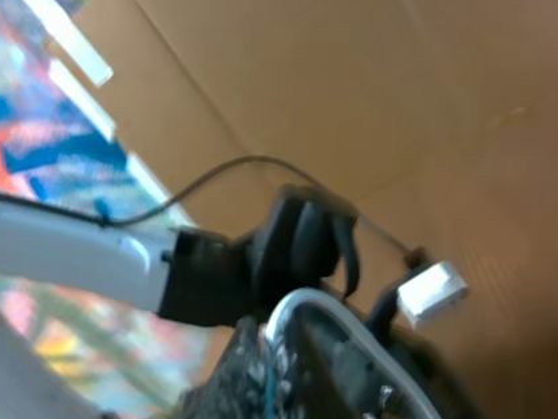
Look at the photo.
Depth of the spot at pixel (459, 221) from the viewer in m?
0.630 m.
Which one is closer up, the spot at pixel (24, 189) or the spot at pixel (123, 297)?
The spot at pixel (123, 297).
So how far away from us is the spot at pixel (158, 268) in this picture in m?
0.327 m.
